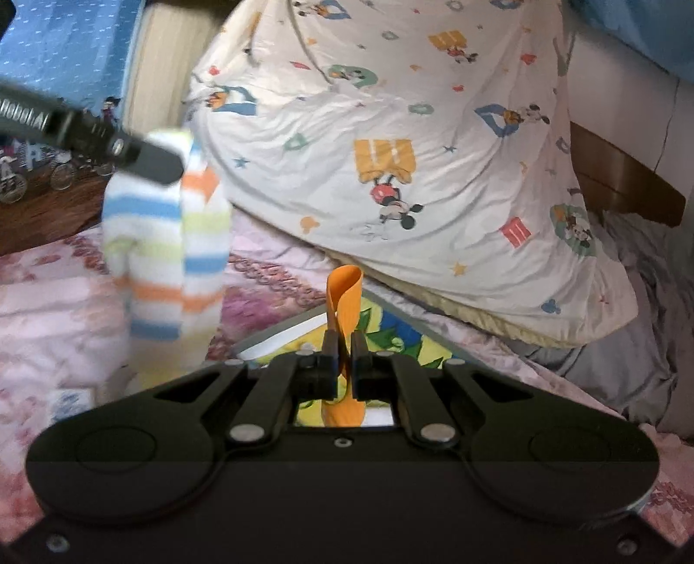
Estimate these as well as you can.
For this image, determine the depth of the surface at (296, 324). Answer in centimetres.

43.0 centimetres

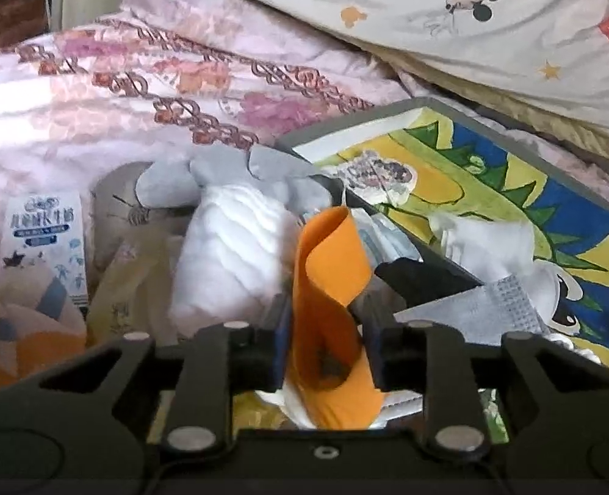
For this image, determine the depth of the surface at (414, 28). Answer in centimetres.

50.0 centimetres

